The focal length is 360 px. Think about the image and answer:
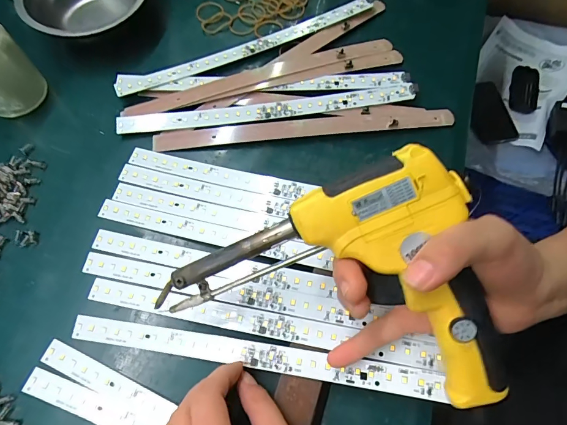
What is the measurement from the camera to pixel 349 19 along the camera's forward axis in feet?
1.306

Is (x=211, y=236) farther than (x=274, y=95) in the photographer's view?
No

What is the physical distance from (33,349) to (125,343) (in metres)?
0.070

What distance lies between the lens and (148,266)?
293 millimetres

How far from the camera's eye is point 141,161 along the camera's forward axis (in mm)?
334

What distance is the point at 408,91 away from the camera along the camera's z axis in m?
0.349

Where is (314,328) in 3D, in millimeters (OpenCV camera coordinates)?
(22, 84, 260)

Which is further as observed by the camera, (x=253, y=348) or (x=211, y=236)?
(x=211, y=236)

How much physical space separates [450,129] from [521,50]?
2.376 ft

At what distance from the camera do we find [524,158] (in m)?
0.743

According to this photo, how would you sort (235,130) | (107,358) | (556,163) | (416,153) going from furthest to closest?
(556,163), (235,130), (107,358), (416,153)

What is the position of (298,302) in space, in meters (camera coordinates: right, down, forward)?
(0.011, 0.067, 0.269)

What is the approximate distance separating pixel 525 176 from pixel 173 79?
2.372 ft

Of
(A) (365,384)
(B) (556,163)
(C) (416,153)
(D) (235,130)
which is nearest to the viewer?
(C) (416,153)

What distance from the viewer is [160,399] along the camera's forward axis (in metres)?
0.257

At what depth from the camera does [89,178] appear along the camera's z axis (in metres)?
0.330

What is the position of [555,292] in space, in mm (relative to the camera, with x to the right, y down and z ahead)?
(158, 47, 210)

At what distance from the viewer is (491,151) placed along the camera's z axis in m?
0.754

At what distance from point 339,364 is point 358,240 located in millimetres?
90

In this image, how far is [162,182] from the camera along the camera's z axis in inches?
12.81

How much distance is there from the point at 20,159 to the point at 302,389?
31.7 centimetres

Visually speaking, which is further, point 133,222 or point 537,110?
point 537,110

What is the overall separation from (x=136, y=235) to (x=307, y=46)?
0.254 meters
